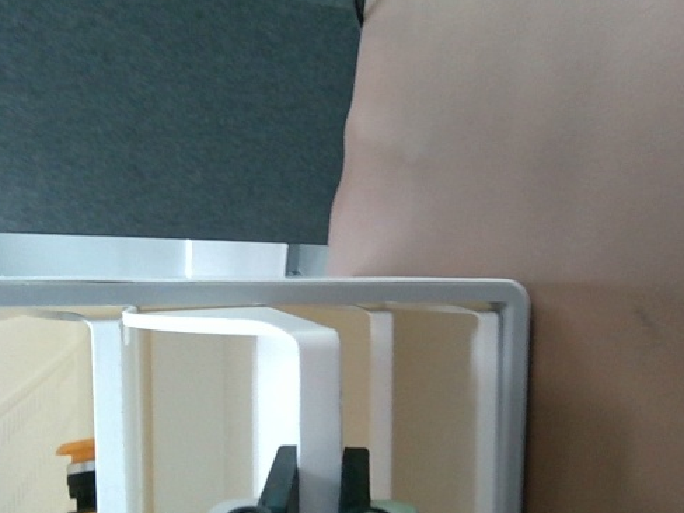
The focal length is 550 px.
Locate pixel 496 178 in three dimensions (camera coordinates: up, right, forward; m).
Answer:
(0.050, 0.100, 0.350)

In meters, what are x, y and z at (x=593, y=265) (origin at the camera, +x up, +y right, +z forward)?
(-0.005, 0.123, 0.262)

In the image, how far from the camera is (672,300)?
21.7 centimetres

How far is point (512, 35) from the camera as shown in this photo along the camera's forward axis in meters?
0.34

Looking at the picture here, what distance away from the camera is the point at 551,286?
0.954ft

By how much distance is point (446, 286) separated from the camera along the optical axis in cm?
28.8

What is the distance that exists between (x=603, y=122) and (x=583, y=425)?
148mm

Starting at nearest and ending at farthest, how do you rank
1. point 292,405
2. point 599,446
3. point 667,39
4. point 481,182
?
point 292,405 < point 667,39 < point 599,446 < point 481,182

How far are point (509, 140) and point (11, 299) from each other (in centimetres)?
28.1

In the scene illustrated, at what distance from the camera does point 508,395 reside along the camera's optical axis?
0.30 metres

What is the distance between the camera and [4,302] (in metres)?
0.23

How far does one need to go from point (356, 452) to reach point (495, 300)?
16.9 cm

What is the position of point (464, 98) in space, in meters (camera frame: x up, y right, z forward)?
(0.113, 0.089, 0.398)

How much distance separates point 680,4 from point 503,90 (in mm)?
129

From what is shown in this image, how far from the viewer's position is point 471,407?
312 millimetres

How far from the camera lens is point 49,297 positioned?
23.5cm

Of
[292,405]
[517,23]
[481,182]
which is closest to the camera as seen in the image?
[292,405]

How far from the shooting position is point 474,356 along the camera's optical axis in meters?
0.31

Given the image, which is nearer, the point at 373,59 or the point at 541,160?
the point at 541,160

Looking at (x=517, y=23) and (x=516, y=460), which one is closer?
(x=516, y=460)

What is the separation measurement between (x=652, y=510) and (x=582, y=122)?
0.607 ft

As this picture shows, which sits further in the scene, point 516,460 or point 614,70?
point 516,460

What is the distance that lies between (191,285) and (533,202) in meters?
0.20
